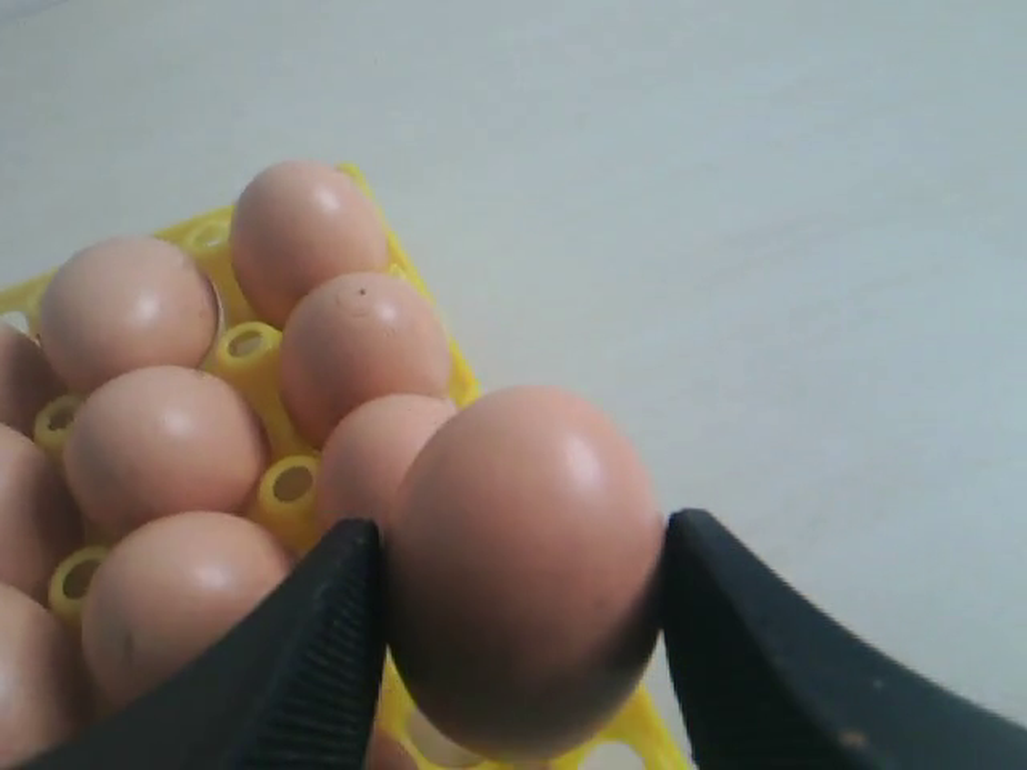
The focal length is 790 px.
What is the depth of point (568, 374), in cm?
25.1
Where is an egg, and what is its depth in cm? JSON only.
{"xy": [517, 644], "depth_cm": 9.8}
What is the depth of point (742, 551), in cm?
10.1
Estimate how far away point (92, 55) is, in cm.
39.7
